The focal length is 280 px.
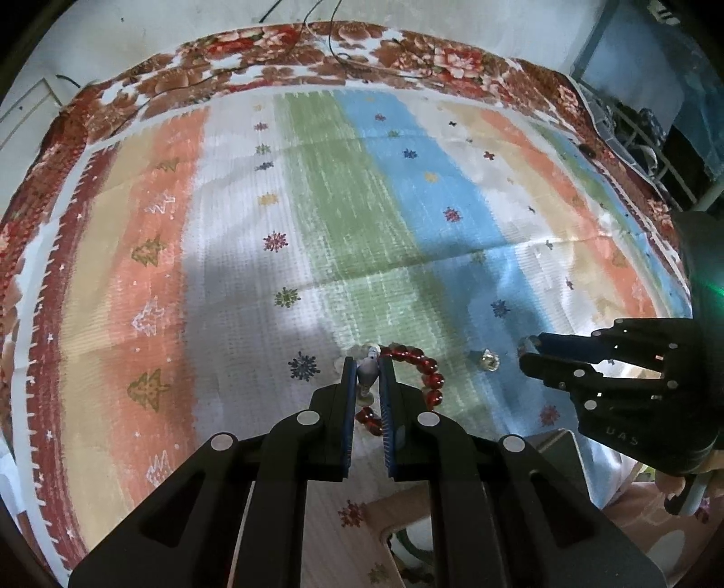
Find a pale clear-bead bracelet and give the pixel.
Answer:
[368, 372]

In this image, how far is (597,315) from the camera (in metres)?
0.27

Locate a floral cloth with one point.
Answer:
[317,50]

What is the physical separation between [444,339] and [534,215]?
9.75 inches

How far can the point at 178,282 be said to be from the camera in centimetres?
20.6

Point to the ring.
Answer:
(489, 361)

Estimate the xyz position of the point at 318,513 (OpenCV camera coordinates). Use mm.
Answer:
(-33, 148, 148)

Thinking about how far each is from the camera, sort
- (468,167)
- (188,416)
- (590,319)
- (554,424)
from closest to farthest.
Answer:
1. (188,416)
2. (554,424)
3. (590,319)
4. (468,167)

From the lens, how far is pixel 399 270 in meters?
0.25

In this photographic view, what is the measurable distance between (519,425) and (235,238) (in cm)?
30.9

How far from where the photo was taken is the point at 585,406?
0.10 meters

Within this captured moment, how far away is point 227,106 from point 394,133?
29.2 cm

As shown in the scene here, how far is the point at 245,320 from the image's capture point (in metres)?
0.20

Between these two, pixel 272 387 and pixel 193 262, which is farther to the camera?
pixel 193 262

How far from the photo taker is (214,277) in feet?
0.70

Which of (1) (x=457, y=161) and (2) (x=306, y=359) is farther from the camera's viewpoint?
(1) (x=457, y=161)

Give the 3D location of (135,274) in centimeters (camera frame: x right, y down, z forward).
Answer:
(-22.4, -2.3, 19.9)

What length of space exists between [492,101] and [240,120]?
0.64 m

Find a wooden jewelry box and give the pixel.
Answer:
[398,516]

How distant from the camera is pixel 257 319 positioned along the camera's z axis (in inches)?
8.12

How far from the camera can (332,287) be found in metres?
0.23
